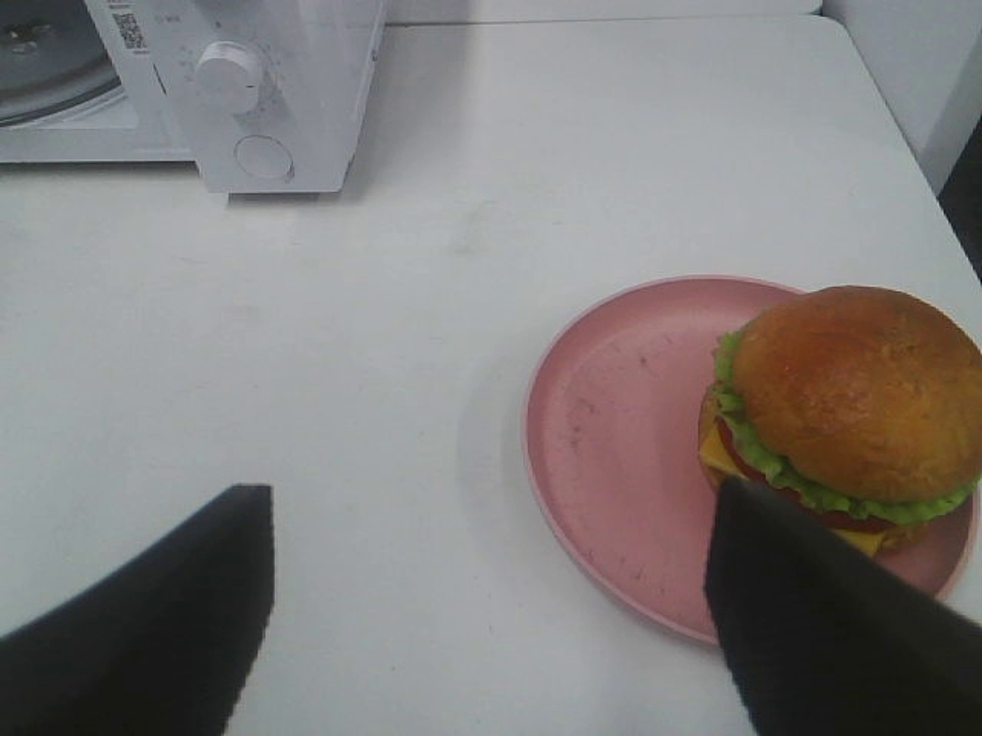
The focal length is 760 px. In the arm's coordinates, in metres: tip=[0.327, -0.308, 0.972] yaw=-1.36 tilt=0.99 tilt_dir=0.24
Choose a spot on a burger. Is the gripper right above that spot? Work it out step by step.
Burger: at (844, 402)
Going straight down, the gripper lands: below the picture
Gap right in the picture ~ 0.136 m
Gap up in the picture ~ 0.107 m
Picture right, in the arm's axes = (cos(yaw), sin(yaw)) = (cos(-1.36), sin(-1.36)) = (0.209, -0.978)
Picture up, in the arm's axes = (-sin(yaw), cos(yaw)) = (0.978, 0.209)
Move = gap right * picture right + gap up * picture up = 0.136 * (0.209, -0.978) + 0.107 * (0.978, 0.209) = (0.133, -0.111) m
New position = tip + move = (0.327, -0.308) + (0.133, -0.111) = (0.460, -0.419) m
Length of the move = sqrt(0.133**2 + (-0.111)**2) = 0.173 m
Lined up (within 0.02 m)? 0.173 >= 0.02, so no
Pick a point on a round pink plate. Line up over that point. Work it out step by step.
Round pink plate: at (614, 446)
Going straight down, the gripper lands: below the picture
Gap right in the picture ~ 0.062 m
Gap up in the picture ~ 0.140 m
Picture right, in the arm's axes = (cos(yaw), sin(yaw)) = (cos(-1.36), sin(-1.36)) = (0.209, -0.978)
Picture up, in the arm's axes = (-sin(yaw), cos(yaw)) = (0.978, 0.209)
Move = gap right * picture right + gap up * picture up = 0.062 * (0.209, -0.978) + 0.140 * (0.978, 0.209) = (0.150, -0.031) m
New position = tip + move = (0.327, -0.308) + (0.150, -0.031) = (0.477, -0.339) m
Length of the move = sqrt(0.150**2 + (-0.031)**2) = 0.153 m
Lined up already (within 0.02 m)? 0.153 >= 0.02, so no
